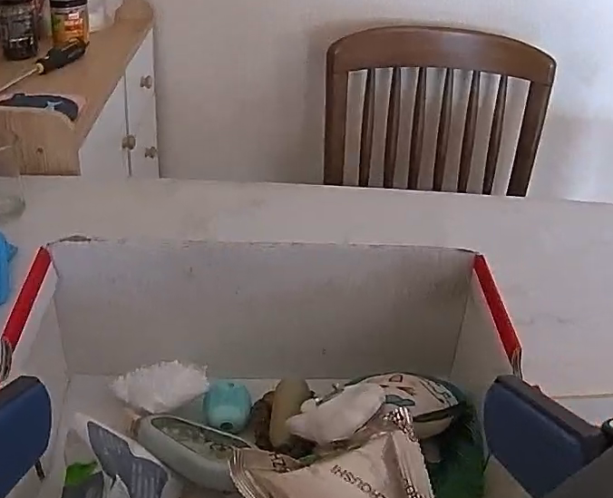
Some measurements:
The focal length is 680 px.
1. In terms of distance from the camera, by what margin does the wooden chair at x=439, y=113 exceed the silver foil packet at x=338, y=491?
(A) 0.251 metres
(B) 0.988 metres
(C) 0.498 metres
B
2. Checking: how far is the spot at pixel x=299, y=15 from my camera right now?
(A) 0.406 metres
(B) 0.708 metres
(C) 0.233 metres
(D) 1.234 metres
D
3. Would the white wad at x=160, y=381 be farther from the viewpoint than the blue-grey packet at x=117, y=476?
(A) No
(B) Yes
B
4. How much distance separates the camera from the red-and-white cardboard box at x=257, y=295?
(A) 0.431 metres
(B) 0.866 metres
A
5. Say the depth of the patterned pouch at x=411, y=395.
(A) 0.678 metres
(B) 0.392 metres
B
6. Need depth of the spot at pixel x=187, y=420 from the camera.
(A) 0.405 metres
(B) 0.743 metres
A
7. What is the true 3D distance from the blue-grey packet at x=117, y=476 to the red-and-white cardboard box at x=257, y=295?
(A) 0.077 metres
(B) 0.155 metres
B
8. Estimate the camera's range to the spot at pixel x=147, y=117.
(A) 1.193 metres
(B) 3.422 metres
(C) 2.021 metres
A
